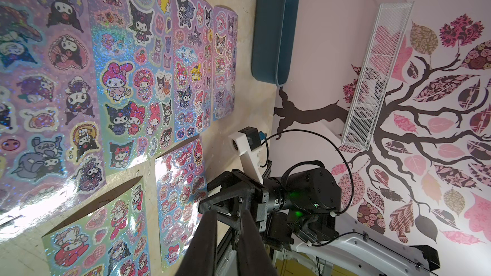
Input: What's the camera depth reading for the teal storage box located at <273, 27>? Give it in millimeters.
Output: ~395 millimeters.
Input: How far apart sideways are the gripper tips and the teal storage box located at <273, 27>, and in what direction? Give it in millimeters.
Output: Right 104 millimeters.
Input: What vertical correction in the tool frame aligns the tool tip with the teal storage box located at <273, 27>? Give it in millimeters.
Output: Up 64 millimeters.
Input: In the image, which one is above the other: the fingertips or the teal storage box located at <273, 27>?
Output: The teal storage box located at <273, 27>.
